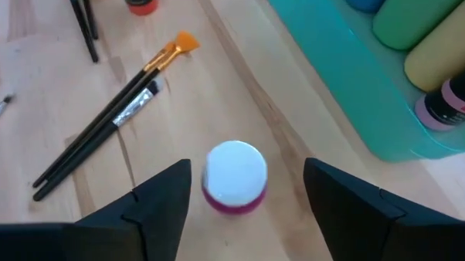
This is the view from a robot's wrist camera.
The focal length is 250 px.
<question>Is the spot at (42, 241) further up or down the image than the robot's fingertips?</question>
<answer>down</answer>
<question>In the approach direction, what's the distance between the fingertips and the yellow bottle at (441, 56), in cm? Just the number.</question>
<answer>10.2</answer>
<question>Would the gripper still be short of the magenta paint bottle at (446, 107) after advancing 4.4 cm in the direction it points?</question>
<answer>yes</answer>
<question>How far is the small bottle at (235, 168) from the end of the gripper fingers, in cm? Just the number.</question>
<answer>1.4</answer>
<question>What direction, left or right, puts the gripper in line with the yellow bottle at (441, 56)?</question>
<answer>right</answer>
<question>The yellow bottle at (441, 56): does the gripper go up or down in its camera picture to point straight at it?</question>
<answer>up</answer>
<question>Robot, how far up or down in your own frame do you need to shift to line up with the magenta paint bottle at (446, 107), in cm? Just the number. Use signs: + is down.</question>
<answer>-0.6</answer>
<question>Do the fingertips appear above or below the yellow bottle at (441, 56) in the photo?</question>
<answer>below</answer>
